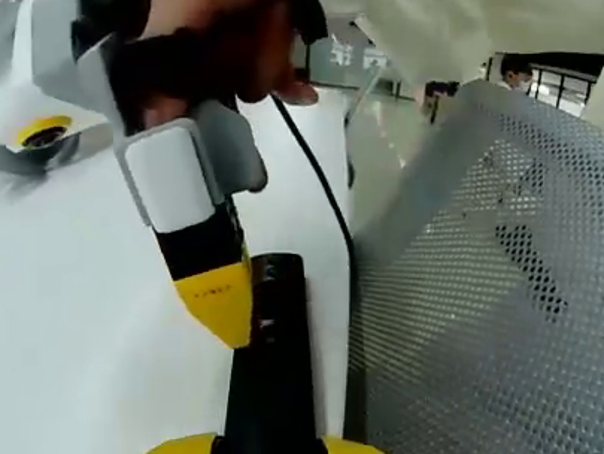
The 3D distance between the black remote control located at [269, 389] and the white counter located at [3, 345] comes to 17.9 cm.
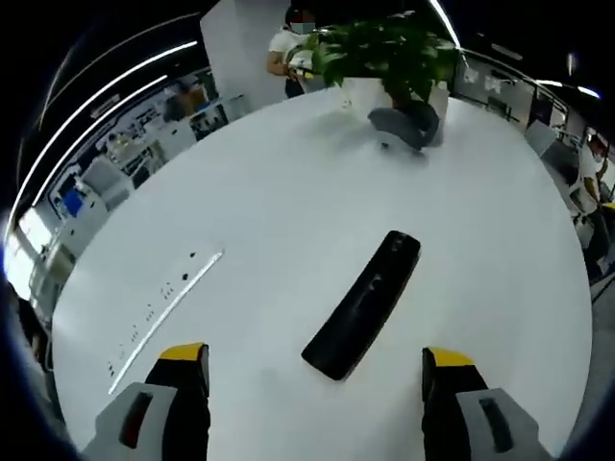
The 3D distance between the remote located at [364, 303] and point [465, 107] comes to 114.3 cm.
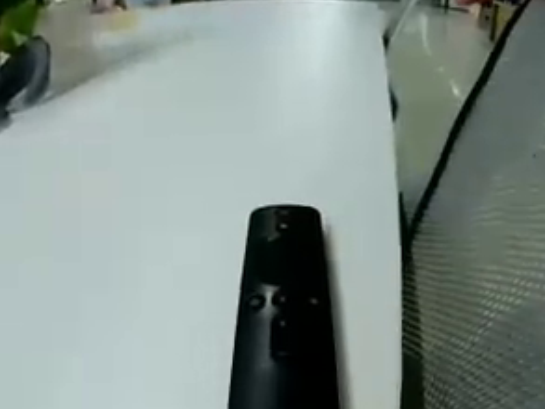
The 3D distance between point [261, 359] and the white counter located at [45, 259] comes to 15.1 cm.
